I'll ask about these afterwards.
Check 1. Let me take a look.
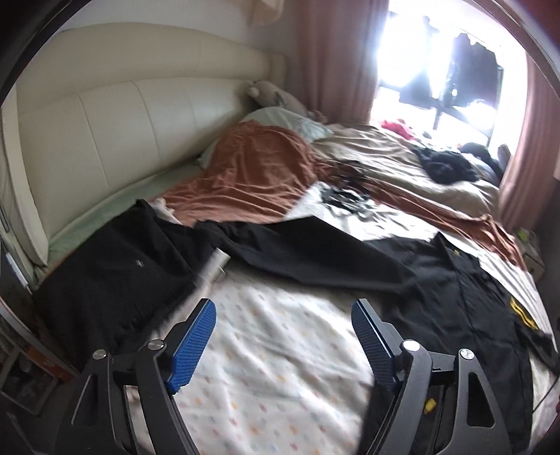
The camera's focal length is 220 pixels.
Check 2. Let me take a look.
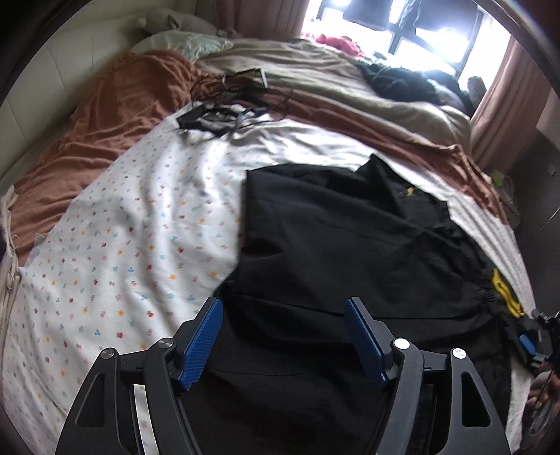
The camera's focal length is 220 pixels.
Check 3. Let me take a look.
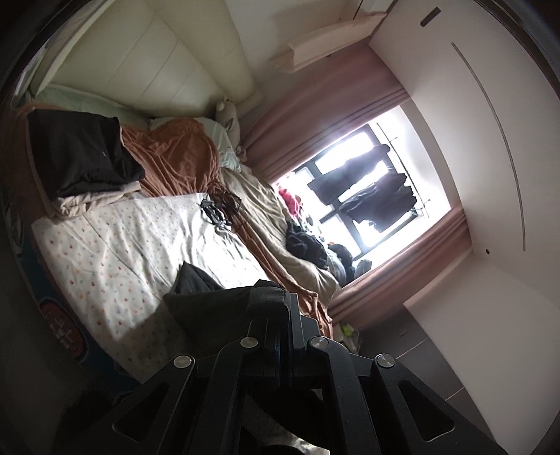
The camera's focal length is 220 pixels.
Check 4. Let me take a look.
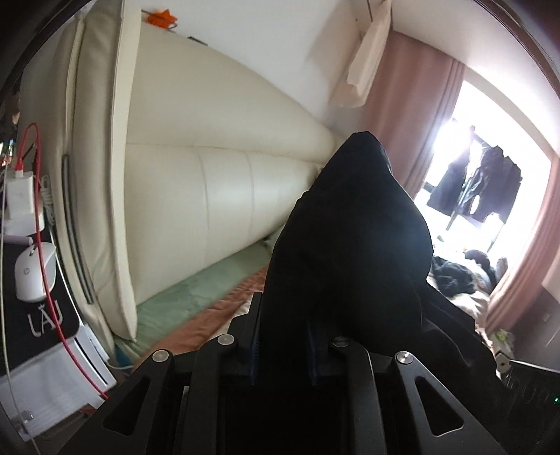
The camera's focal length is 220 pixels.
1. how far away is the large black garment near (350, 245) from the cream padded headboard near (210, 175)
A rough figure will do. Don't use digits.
Eighteen inches
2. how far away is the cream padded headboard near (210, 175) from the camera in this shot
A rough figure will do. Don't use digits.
Nineteen inches
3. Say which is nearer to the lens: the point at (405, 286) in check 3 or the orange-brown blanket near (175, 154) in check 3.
The orange-brown blanket near (175, 154) in check 3
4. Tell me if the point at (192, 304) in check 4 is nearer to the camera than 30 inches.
Yes
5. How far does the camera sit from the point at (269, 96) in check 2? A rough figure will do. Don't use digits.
Nineteen inches
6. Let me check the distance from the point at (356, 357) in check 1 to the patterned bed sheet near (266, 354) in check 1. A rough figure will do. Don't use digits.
Five inches
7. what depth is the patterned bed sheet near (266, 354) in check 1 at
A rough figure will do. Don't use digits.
Eleven inches
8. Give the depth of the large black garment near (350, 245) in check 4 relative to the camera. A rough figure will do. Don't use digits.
Four inches
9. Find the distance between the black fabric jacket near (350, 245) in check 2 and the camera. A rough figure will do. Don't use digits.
Ten inches
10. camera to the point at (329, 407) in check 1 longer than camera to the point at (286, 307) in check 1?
No
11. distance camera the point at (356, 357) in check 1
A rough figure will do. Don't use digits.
Eleven inches
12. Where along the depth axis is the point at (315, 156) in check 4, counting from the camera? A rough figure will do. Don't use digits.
Forty-seven inches
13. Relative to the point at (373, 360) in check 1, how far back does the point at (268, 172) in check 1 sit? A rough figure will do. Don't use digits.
Twenty-six inches
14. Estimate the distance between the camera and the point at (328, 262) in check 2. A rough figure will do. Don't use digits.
Nine inches
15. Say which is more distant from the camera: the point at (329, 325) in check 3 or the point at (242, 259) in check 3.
The point at (329, 325) in check 3
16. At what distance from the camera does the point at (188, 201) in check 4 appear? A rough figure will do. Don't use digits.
Seventeen inches
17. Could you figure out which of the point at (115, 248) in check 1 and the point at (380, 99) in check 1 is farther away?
The point at (380, 99) in check 1
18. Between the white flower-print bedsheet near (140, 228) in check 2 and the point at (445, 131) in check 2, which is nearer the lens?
The white flower-print bedsheet near (140, 228) in check 2
